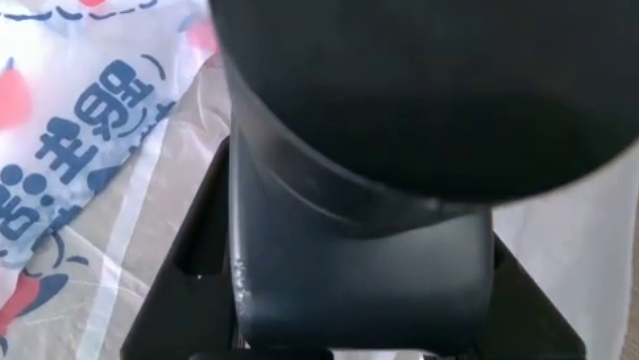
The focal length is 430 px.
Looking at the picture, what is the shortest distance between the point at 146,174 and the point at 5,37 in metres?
0.084

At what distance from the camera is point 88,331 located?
0.170 m

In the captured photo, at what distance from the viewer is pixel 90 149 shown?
18.5cm

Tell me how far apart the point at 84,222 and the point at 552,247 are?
0.719 feet

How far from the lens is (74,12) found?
0.184 metres

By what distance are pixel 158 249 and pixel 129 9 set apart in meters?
0.114

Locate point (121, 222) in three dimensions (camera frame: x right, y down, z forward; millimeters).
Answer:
(-86, 19, 182)

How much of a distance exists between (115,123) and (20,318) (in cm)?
9.1

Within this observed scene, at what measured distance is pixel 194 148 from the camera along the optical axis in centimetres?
19.4

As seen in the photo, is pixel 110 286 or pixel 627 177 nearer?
pixel 110 286

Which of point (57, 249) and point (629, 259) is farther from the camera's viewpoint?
point (629, 259)

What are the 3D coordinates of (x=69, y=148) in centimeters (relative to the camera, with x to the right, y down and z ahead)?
(-11.2, -1.4, 18.3)

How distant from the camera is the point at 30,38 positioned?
17.8 cm

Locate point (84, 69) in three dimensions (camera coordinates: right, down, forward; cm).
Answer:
(-10.9, -5.1, 18.9)

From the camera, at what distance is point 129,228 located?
0.182 m

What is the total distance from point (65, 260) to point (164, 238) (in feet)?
0.140

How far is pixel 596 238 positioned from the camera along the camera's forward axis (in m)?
0.224

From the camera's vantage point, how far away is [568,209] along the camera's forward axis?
0.742ft

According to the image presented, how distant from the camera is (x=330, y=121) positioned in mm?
44
